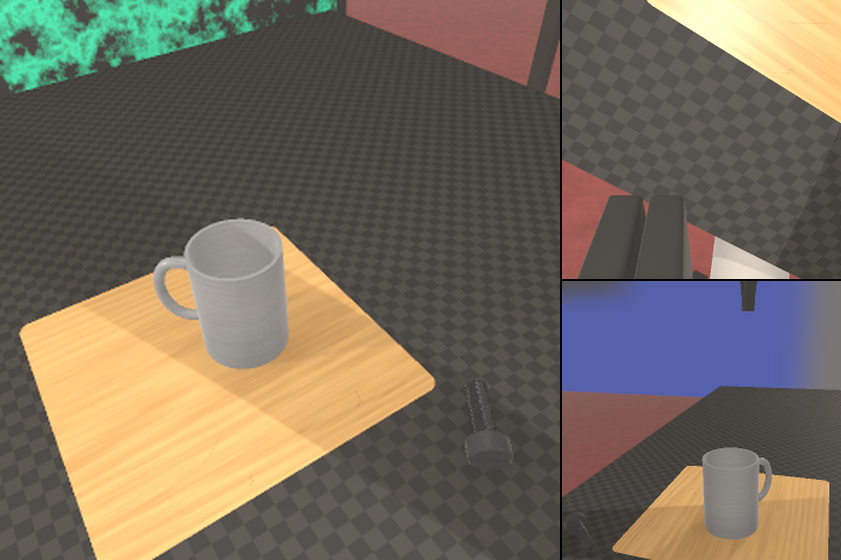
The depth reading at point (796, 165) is 47.4cm.
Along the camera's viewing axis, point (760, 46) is 41.0cm out.
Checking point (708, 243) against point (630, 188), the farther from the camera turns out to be point (708, 243).
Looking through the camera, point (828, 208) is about 49.9cm away.
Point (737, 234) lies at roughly 53.0cm from the camera.
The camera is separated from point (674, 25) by 40.8cm.
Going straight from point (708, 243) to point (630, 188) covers 145.6cm.
